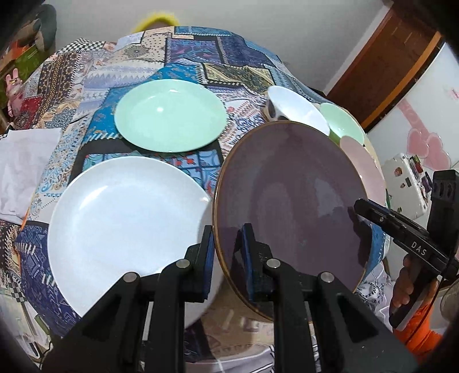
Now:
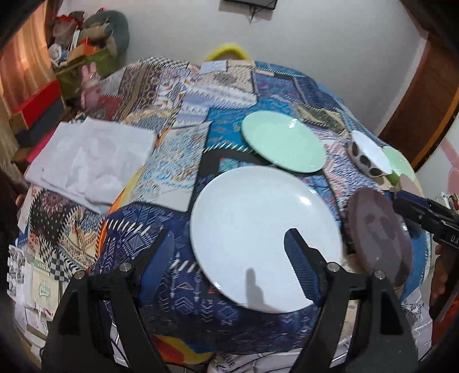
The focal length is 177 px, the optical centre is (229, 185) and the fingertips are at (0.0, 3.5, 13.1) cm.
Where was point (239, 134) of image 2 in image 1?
[113, 118]
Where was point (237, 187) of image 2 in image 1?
[89, 191]
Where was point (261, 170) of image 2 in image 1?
[116, 162]
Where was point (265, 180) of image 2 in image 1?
[119, 175]
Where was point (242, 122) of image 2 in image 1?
[119, 101]
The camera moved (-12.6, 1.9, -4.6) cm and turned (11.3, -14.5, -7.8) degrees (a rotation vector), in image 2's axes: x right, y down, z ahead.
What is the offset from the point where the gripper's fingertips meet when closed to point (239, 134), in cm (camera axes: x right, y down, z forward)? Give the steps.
In image 1: (113, 118)
Lens distortion: too large to triangulate
Depth by eye ≈ 32.2 cm
Right of the camera ≈ 1.9 cm
Down from the camera ≈ -9.5 cm
From the fingertips = (right, down, depth) - fingertips = (1.9, -9.5, 32.2) - (0.0, 3.5, 13.1) = (1.9, -13.0, 19.1) cm
Would the fingertips close on that exact spot? no
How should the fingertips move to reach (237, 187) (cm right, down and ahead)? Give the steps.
In image 1: (89, 191)
Lens distortion: too large to triangulate
Depth by eye ≈ 23.0 cm
Right of the camera = (x - centre x) · depth / focal length = (237 - 229) · 23.0 / 177 = 1.0 cm
Down from the camera = (y - centre y) · depth / focal length = (187 - 185) · 23.0 / 177 = 0.3 cm
From the fingertips = (right, down, depth) - fingertips = (1.0, 0.3, 23.0) - (0.0, 3.5, 13.1) = (1.0, -3.2, 9.9) cm
Would the fingertips close on that exact spot? no
